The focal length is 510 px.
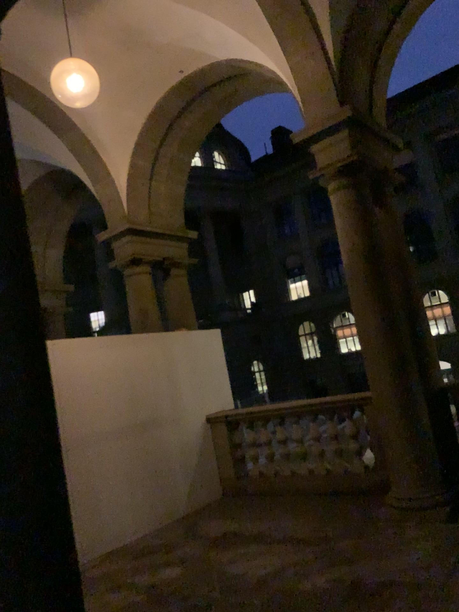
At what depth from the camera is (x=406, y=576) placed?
3195 mm

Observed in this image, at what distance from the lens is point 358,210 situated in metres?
4.61

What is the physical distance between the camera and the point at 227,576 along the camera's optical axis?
12.1 feet

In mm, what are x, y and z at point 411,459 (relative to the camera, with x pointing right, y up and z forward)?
(1522, -1329, 4262)

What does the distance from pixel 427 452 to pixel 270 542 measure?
150 cm

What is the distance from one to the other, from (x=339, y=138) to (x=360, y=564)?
11.3 feet

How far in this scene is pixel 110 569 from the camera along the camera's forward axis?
427 centimetres

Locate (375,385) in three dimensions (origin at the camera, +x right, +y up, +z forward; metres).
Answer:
(1.27, -0.74, 4.41)

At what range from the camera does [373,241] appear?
459 cm

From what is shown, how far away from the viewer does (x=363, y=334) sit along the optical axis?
14.8 ft

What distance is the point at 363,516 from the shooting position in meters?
4.33

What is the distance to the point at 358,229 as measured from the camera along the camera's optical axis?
15.1 feet

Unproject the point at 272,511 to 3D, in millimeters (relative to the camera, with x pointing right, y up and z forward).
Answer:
(430, -2068, 4988)

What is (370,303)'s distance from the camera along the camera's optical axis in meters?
4.47
